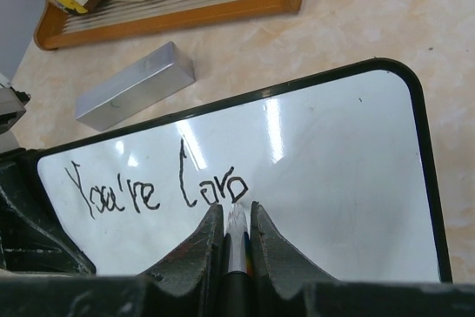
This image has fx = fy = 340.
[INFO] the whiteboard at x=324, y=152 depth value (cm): 19
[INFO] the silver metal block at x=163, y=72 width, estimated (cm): 5
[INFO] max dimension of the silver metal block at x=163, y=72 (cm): 17
